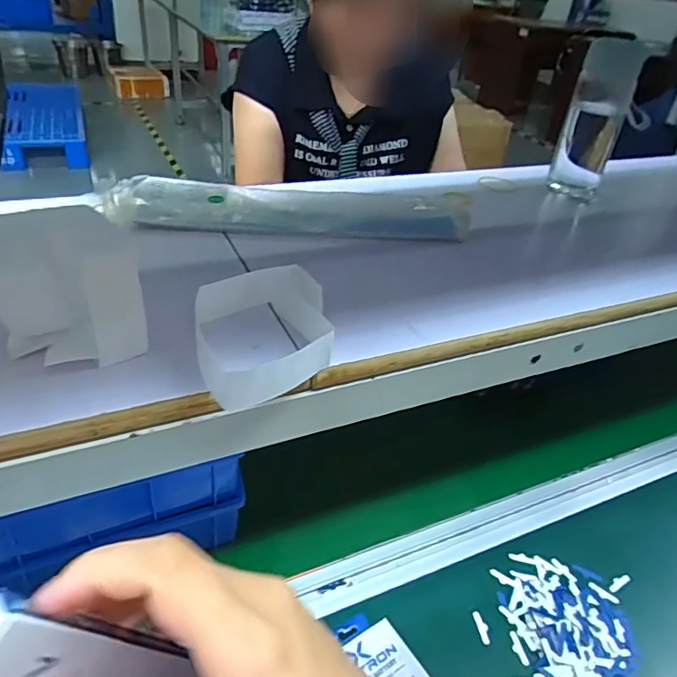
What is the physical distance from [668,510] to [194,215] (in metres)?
0.616

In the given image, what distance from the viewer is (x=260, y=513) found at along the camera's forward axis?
859mm

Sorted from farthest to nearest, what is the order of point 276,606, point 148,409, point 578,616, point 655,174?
point 655,174 → point 578,616 → point 148,409 → point 276,606

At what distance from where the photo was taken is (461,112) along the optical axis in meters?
2.648

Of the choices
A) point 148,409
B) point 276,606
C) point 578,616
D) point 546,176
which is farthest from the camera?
point 546,176

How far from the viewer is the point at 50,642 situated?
0.547 feet

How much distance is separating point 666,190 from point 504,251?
1.330 ft

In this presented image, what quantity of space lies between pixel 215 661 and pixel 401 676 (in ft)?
1.019

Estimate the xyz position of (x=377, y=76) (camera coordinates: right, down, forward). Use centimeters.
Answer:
(6.8, -45.5, 96.6)

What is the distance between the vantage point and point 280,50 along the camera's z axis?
96.3 cm

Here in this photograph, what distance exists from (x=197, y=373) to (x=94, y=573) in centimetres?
17.9

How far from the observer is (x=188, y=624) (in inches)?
6.39

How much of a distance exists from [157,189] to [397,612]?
16.46 inches

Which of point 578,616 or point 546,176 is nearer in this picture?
point 578,616

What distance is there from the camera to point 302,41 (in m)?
0.969

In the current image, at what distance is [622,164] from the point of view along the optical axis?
1047 mm

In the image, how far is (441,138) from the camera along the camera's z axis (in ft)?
3.548

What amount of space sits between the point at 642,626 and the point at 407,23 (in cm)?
84.9

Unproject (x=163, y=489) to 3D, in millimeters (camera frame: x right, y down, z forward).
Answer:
(-138, 119, 437)

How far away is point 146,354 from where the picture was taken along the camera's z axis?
34.0 cm

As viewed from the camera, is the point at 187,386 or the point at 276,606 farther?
the point at 187,386

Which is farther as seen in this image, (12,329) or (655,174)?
(655,174)

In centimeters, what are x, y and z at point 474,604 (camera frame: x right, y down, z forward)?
(11.7, 22.9, 47.7)
